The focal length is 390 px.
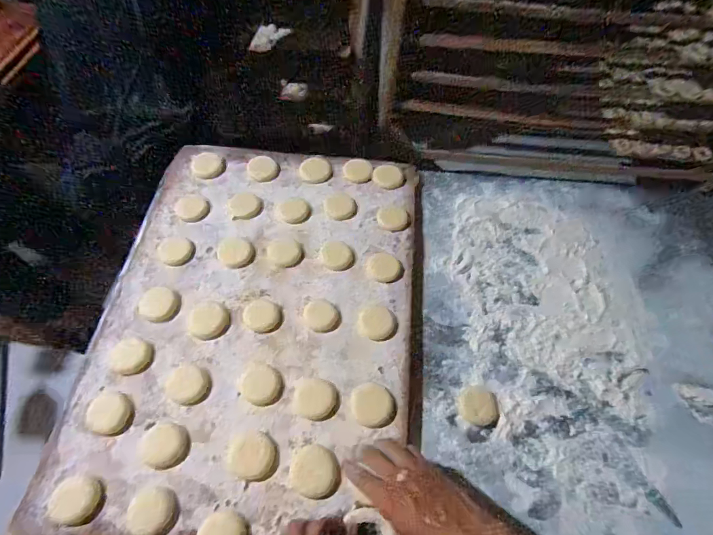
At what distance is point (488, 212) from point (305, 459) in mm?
484

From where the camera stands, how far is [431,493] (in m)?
0.372

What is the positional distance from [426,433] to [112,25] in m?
0.771

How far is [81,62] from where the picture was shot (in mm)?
599

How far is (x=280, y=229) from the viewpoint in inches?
24.71

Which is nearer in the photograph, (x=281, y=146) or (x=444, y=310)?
(x=444, y=310)

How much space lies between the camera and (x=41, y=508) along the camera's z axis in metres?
0.428

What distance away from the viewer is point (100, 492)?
436 mm

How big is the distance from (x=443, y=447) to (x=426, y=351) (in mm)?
123

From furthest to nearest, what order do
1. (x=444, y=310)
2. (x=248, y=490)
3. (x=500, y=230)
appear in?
(x=500, y=230) > (x=444, y=310) > (x=248, y=490)

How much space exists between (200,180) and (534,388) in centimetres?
60.3

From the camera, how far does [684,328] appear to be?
578 mm

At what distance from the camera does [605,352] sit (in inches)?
21.75

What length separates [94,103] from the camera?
0.627 meters

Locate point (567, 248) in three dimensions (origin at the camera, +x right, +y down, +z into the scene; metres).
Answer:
(0.345, -0.032, 0.645)

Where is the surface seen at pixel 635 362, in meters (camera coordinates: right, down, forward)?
(0.390, 0.132, 0.551)

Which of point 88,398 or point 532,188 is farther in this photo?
point 532,188

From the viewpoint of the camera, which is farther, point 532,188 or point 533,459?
point 532,188

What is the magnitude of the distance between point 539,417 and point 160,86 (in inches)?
32.05

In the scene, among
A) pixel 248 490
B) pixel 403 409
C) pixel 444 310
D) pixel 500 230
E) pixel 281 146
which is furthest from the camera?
pixel 281 146

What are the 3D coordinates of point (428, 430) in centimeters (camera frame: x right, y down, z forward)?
(9.2, 20.7, 50.2)

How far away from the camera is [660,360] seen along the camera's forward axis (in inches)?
21.57

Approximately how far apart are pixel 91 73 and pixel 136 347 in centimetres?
43.5
